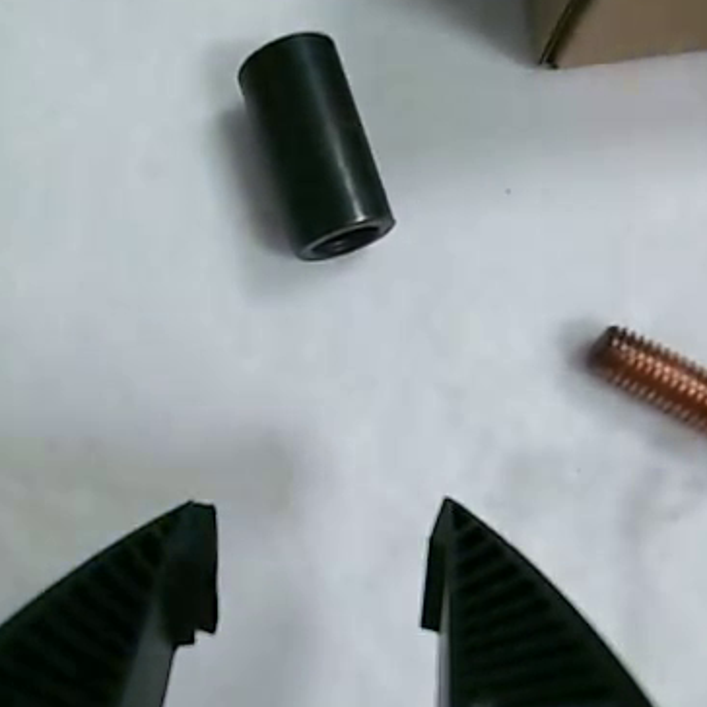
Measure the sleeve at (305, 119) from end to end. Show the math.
Real size: about 3.9 cm
Endpoints: (279, 40), (350, 251)
Size in pixels = sqrt((350 - 279)^2 + (251 - 40)^2) = 223 px
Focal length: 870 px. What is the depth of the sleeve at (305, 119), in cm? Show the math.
Distance from the camera = focal length * real size / size in pixels = 870 * 3.9 / 223 = 15.2 cm
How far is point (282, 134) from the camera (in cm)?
15.7
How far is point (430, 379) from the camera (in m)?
0.165
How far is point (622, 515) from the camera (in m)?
0.160
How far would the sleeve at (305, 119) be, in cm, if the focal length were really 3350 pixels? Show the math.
Distance from the camera = focal length * real size / size in pixels = 3350 * 3.9 / 223 = 58.6 cm
